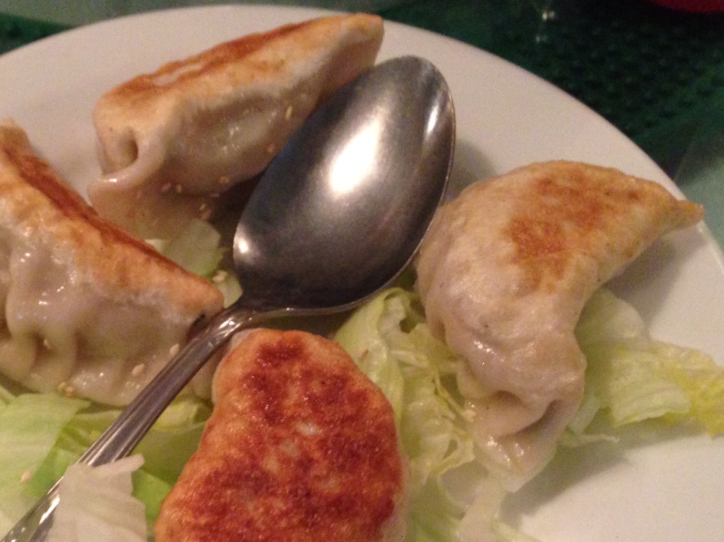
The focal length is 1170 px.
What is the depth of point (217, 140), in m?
0.265
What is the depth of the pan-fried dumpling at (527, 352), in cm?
25.2
